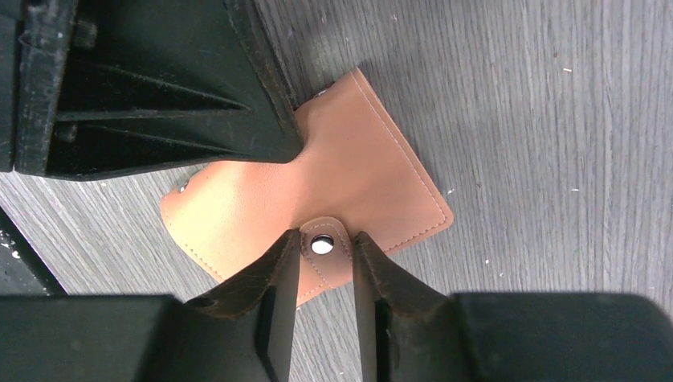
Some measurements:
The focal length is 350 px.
Operator: What's the camera depth reading for point column 553, row 224?
A) 16.4 cm
B) 24.6 cm
Robot: A) 16.4 cm
Operator: Let me know the depth of point column 604, row 150.
A) 14.9 cm
B) 9.1 cm
C) 39.8 cm
D) 24.4 cm
Robot: A) 14.9 cm
Operator: I want to know how far point column 279, row 97 is from the camera.
A) 10.2 cm
B) 4.0 cm
C) 2.5 cm
D) 6.4 cm
Robot: A) 10.2 cm
Operator: How far is point column 406, row 364 from me, looking through this camera?
A) 1.4 cm
B) 0.7 cm
C) 2.8 cm
D) 5.6 cm
Robot: D) 5.6 cm
Operator: Need to know how much deeper point column 488, row 81 is than point column 145, row 170.
A) 4.2 cm
B) 7.2 cm
C) 12.3 cm
Robot: A) 4.2 cm
Operator: distance from camera to point column 180, row 188?
A) 14.7 cm
B) 20.9 cm
Robot: A) 14.7 cm
